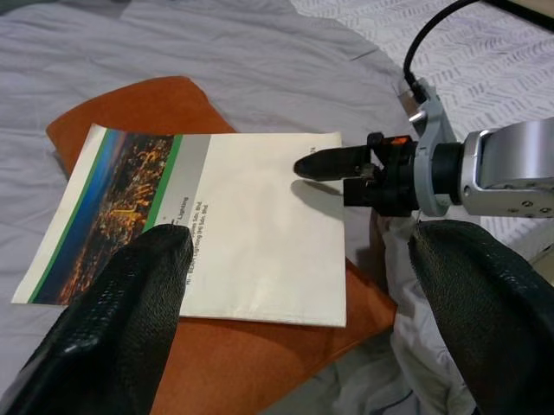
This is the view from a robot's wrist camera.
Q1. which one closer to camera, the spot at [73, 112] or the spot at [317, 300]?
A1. The spot at [317, 300] is closer.

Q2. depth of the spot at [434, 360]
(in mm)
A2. Around 264 mm.

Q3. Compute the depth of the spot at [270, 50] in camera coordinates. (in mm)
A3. About 705 mm from the camera.

